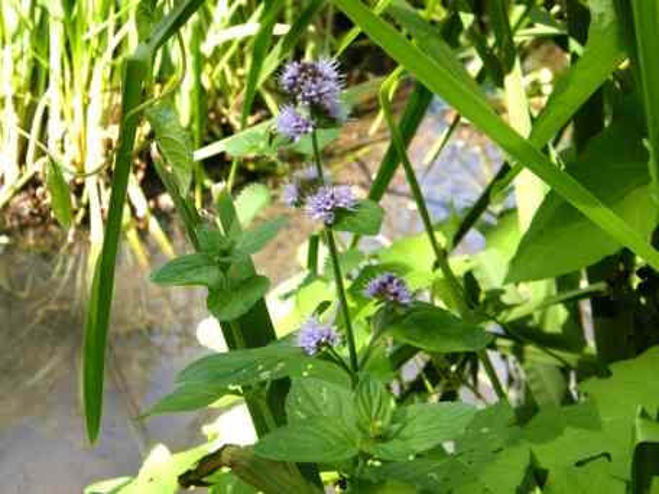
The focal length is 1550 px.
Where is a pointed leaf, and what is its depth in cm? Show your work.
Pixel: (190, 272)
Endpoints: (152, 275), (220, 270)
Size in pixels = √((220 − 152)² + (275 − 270)²) = 68 px
Actual size ≈ 2.8 cm
Distance from the camera = focal length × actual size / size in pixels = 1550 × 2.8 / 68 = 63.8 cm
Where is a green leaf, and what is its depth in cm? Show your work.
Pixel: (259, 367)
Endpoints: (177, 377), (343, 370)
Size in pixels = √((343 − 177)² + (377 − 370)²) = 166 px
Actual size ≈ 6.8 cm
Distance from the camera = focal length × actual size / size in pixels = 1550 × 6.8 / 166 = 63.5 cm
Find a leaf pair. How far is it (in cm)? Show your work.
Pixel: (359, 423)
Endpoints: (255, 447), (471, 418)
Size in pixels = √((471 − 255)² + (447 − 418)²) = 218 px
Actual size ≈ 8.8 cm
Distance from the camera = focal length × actual size / size in pixels = 1550 × 8.8 / 218 = 62.6 cm
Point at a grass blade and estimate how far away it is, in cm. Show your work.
Pixel: (112, 249)
Endpoints: (88, 436), (138, 55)
Size in pixels = √((138 − 88)² + (436 − 55)²) = 384 px
Actual size ≈ 16.1 cm
Distance from the camera = focal length × actual size / size in pixels = 1550 × 16.1 / 384 = 65.0 cm
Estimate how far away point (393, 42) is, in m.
0.566
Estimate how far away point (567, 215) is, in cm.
73.7
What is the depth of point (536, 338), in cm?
93.0
